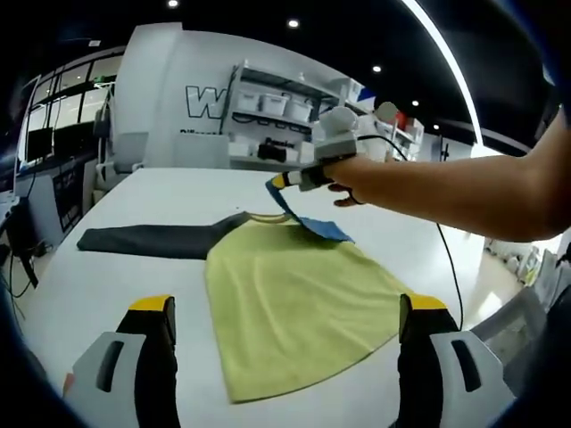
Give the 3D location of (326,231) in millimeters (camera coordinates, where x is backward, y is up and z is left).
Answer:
(-489, -46, -95)

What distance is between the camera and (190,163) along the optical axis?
1.179m

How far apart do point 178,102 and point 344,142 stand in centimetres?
262.3

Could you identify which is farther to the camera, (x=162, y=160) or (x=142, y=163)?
(x=162, y=160)

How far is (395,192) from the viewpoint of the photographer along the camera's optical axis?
19.6cm

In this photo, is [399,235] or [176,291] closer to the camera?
[176,291]

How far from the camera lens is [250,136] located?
2.565m

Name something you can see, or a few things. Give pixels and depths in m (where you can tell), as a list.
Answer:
- white table (135, 192): 0.492 m
- blue sleeve (316, 225): 0.518 m
- dark grey sleeve (152, 241): 0.293 m
- thin cable (452, 267)

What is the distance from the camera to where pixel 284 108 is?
2116 millimetres

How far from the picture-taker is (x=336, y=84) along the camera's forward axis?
2.561 meters

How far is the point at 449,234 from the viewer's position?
73.1cm

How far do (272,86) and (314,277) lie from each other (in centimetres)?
284.9

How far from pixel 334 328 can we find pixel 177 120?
8.919 ft

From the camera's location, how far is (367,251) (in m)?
0.441

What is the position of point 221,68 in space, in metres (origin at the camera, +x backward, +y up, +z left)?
(-1.918, 2.008, 0.940)

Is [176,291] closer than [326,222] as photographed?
Yes

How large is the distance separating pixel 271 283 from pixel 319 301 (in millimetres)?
79

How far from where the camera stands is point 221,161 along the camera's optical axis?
1326mm
